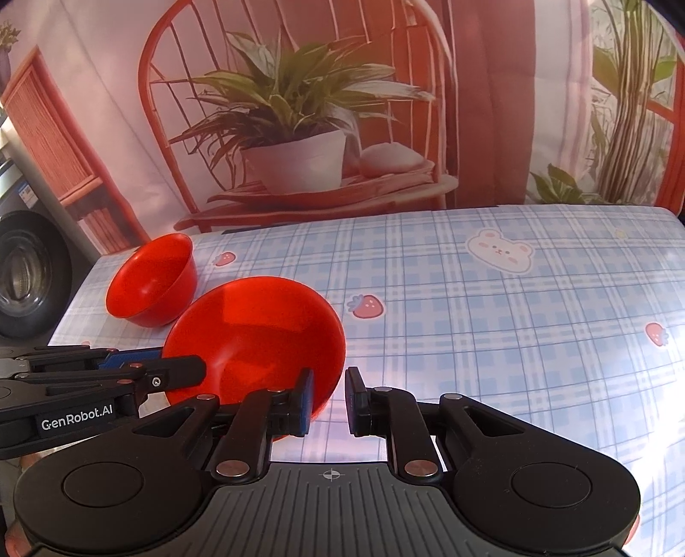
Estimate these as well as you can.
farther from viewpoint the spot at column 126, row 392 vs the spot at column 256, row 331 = the spot at column 256, row 331
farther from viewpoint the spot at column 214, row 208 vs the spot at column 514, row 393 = the spot at column 214, row 208
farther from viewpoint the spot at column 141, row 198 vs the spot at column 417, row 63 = the spot at column 141, row 198
